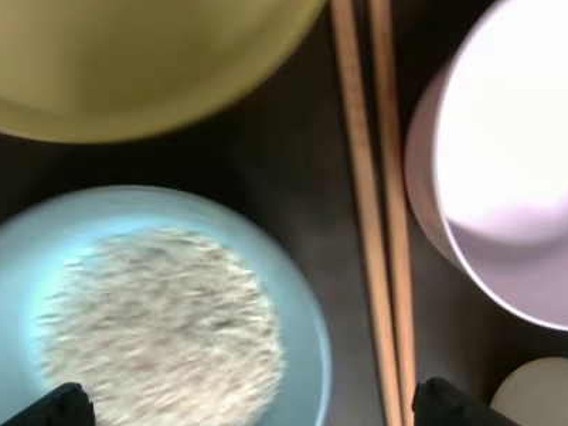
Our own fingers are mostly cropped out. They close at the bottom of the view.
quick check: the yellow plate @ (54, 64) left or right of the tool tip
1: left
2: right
1

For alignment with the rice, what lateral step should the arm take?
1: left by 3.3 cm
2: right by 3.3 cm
1

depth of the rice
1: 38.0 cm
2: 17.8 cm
2

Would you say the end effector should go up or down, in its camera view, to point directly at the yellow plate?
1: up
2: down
1

